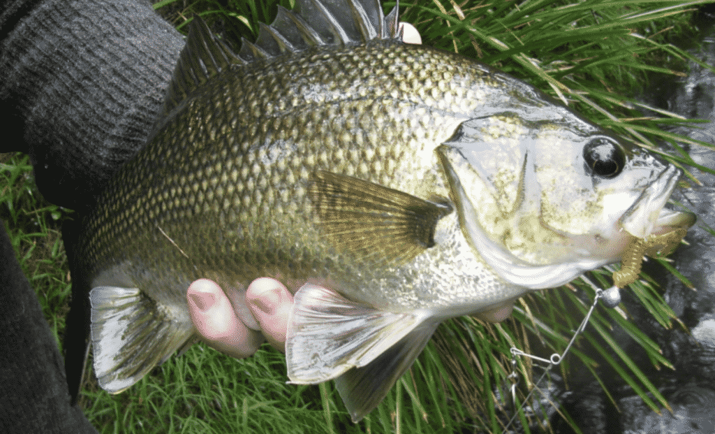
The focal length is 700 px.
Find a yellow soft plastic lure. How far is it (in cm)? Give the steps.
Location: (647, 249)
Endpoints: (614, 278), (683, 228)
Size in pixels = √((683 − 614)² + (278 − 228)²) = 85 px
True size ≈ 3.4 cm
Distance = focal length × true size / size in pixels = 700 × 3.4 / 85 = 28.0 cm
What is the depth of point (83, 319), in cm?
37.4
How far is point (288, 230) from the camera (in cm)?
29.9
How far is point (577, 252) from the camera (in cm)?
28.1
